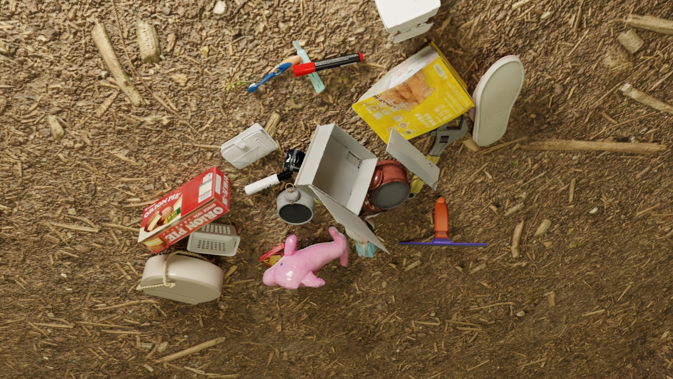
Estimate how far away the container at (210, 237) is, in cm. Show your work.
Edges: (188, 236), (239, 241)
Actual size ≈ 13.7 cm
Apparent size = √((239 − 188)² + (241 − 236)²) = 51 px
Focal length ≈ 480 px
Distance = focal length × actual size / apparent size = 480 × 13.7 / 51 = 128.9 cm
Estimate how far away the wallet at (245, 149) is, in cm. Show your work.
Edges: (227, 161), (268, 134)
Actual size ≈ 11.3 cm
Apparent size = √((268 − 227)² + (161 − 134)²) = 49 px
Distance = focal length × actual size / apparent size = 480 × 11.3 / 49 = 110.7 cm
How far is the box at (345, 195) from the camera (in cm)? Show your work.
Edges: (302, 162), (387, 251)
Actual size ≈ 26.4 cm
Apparent size = √((387 − 302)² + (251 − 162)²) = 123 px
Distance = focal length × actual size / apparent size = 480 × 26.4 / 123 = 103.0 cm
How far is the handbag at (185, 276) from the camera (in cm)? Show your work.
Edges: (143, 269), (222, 287)
Actual size ≈ 22.1 cm
Apparent size = √((222 − 143)² + (287 − 269)²) = 81 px
Distance = focal length × actual size / apparent size = 480 × 22.1 / 81 = 131.0 cm
